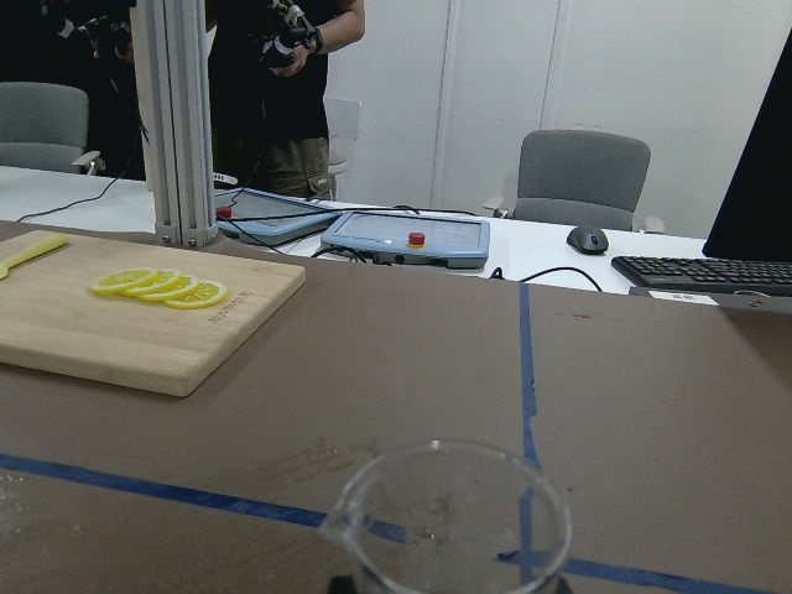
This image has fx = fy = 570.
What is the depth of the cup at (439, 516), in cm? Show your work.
True size ~ 13.0 cm
Endpoints: (327, 516), (568, 516)
Size in the image = 568 - 327 = 241 px
Depth = focal length * true size / size in the image = 570 * 13.0 / 241 = 30.7 cm
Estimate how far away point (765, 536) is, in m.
0.313
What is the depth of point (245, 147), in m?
1.620
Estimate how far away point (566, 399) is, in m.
0.429
